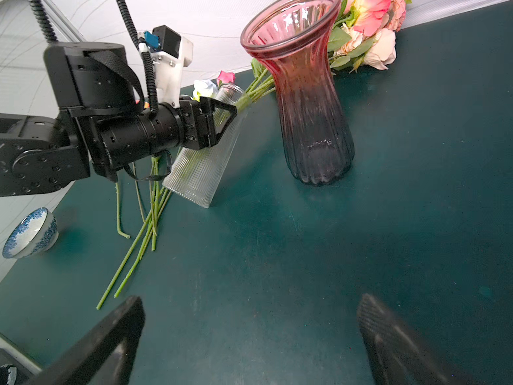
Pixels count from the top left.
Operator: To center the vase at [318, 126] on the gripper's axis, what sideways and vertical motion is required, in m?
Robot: You'd move 0.087 meters right and 0.024 meters up.
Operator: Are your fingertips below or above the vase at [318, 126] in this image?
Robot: The fingertips appear below the vase at [318, 126] in the image.
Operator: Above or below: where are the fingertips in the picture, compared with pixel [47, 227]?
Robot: In the picture, the fingertips are below pixel [47, 227].
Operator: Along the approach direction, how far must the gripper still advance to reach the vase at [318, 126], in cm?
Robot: Something like 21.5 centimeters.
